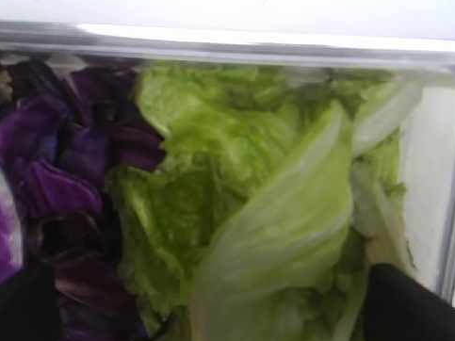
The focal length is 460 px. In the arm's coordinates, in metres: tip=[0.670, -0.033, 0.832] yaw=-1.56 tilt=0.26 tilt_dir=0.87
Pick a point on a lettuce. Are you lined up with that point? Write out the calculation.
Lettuce: pixel (267, 244)
Going straight down, the gripper lands at: (211, 299)
Gap right in the image ≈ 0.014 m
Gap up in the image ≈ 0.018 m
Image right, in the arm's axes = (cos(yaw), sin(yaw)) = (cos(-1.56), sin(-1.56)) = (0.011, -1.000)
Image up, in the arm's axes = (-sin(yaw), cos(yaw)) = (1.000, 0.011)
Move = gap right × image right + gap up × image up = 0.014 × (0.011, -1.000) + 0.018 × (1.000, 0.011) = (0.018, -0.014) m
Goal = tip + move = (0.670, -0.033) + (0.018, -0.014) = (0.688, -0.047) m
Length of the move = √(0.018² + (-0.014)²) = 0.023 m
Lined up (within 0.02 m)? 0.023 ≥ 0.02, so no
